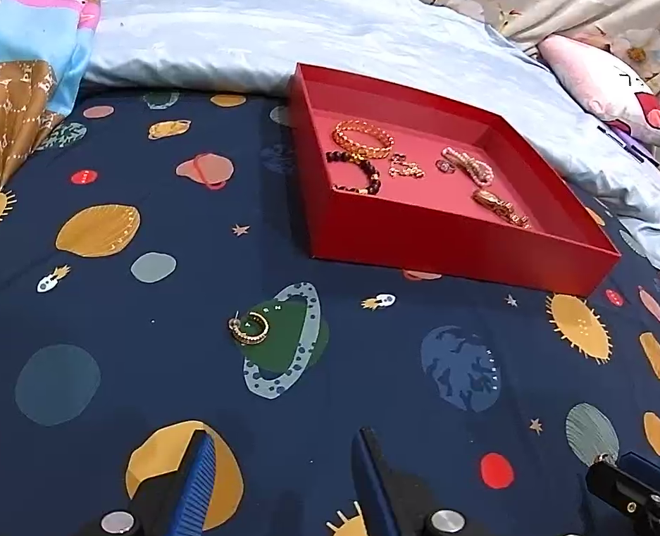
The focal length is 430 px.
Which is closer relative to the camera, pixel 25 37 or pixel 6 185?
pixel 6 185

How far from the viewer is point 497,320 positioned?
26.1 centimetres

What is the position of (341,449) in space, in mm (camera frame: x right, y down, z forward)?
(6, 76, 173)

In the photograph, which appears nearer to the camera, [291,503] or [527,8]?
[291,503]

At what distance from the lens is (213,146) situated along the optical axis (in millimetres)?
328

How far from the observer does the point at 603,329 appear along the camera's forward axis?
0.294 m

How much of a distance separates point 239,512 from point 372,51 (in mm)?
589

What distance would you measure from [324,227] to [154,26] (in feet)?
1.289

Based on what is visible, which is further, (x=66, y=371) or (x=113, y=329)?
(x=113, y=329)

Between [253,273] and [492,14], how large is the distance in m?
1.246

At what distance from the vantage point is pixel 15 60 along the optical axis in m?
0.270

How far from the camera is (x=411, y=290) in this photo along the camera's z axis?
258mm

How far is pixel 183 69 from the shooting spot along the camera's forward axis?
376 mm

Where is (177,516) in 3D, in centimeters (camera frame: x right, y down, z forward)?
(-3.0, 4.9, 7.3)

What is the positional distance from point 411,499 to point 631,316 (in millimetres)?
355

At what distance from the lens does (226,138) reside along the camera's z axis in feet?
1.122

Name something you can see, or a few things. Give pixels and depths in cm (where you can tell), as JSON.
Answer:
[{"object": "pink plush toy", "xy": [611, 88], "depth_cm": 89.0}, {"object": "red tray", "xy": [456, 250], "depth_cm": 26.2}, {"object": "pale blue pillow", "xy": [282, 32], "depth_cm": 52.7}, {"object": "gold hoop earring", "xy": [250, 329]}]

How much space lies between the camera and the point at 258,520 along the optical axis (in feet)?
0.461
